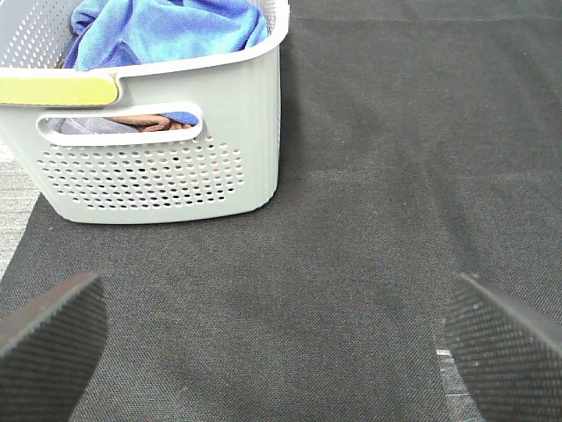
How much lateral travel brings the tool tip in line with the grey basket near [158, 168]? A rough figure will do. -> 98 mm left
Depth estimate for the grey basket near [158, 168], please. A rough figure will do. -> 367 mm
